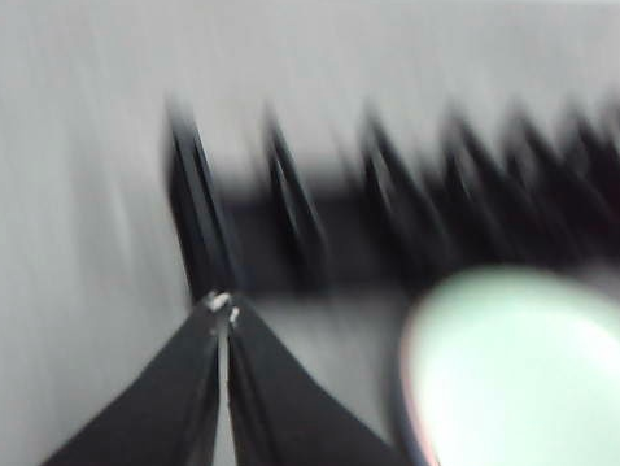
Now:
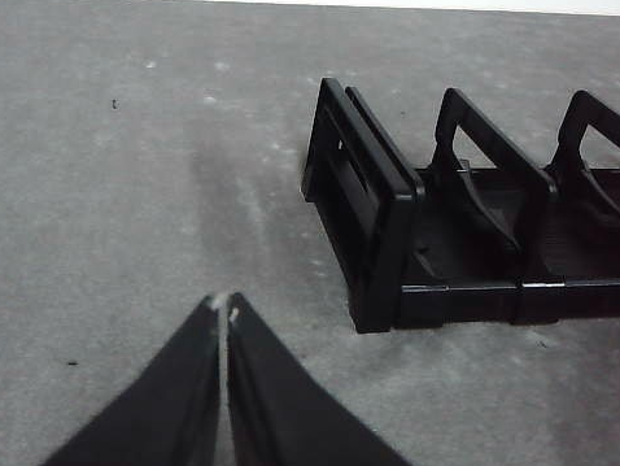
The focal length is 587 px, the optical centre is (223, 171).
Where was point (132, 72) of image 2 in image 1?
[20, 63]
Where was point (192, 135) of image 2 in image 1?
[73, 136]
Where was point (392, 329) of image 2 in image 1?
hidden
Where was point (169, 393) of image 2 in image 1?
on the gripper
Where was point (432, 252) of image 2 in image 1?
[253, 245]
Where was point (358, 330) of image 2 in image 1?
hidden
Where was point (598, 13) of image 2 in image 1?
out of view
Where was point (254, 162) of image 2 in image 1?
[125, 164]
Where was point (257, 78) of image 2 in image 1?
[135, 68]
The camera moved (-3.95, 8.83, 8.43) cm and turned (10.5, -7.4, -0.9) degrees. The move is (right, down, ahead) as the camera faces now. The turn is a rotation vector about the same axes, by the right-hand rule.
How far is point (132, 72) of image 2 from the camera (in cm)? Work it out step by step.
In image 1: (20, 63)
Lens distortion: small
Corrected for the turn = (20, 63) rotated by (-10.5, 7.4, 0.9) degrees = (105, 171)
Disparity in y = 171 - 72 = 99 px
Pixels from centre = 171 - 171 = 0 px
Depth = (focal length * move down - pixels from centre * move ahead) / disparity = (587 * 8.83 - 0 * 8.43) / 99 = (5183.21 - 0) / 99 = 5183.21 / 99 = 52.4 cm
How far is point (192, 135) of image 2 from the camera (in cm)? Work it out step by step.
In image 1: (73, 136)
Lens distortion: small
Corrected for the turn = (73, 136) rotated by (-10.5, 7.4, 0.9) degrees = (151, 242)
Disparity in y = 242 - 135 = 107 px
Pixels from centre = 242 - 171 = 71 px
Depth = (focal length * move down - pixels from centre * move ahead) / disparity = (587 * 8.83 - 71 * 8.43) / 107 = (5183.21 - 598.53) / 107 = 4584.68 / 107 = 42.8 cm
